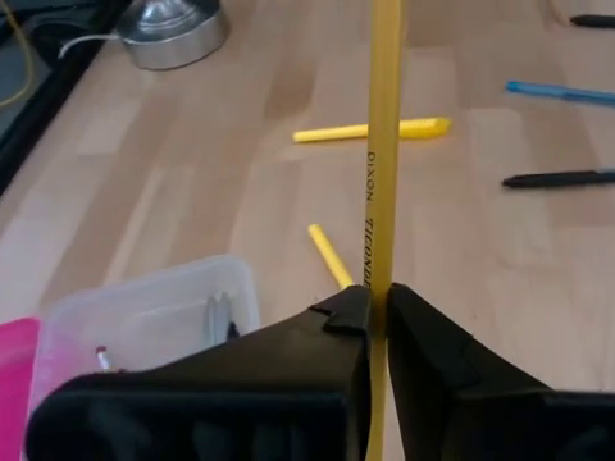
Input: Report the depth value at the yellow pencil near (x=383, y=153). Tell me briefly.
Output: Roughly 9.0 centimetres from the viewpoint.
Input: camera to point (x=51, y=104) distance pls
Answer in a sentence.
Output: It's 46.5 centimetres away.
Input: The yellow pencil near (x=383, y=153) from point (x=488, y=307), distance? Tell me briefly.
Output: Around 20.9 centimetres.
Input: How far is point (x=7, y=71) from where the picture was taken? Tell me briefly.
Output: About 238.8 centimetres from the camera.
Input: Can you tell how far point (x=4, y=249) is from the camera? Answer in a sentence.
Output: Point (x=4, y=249) sits about 36.0 centimetres away.
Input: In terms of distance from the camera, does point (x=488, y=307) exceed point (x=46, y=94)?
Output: nope
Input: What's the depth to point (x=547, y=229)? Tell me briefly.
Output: Somewhere near 28.6 centimetres.
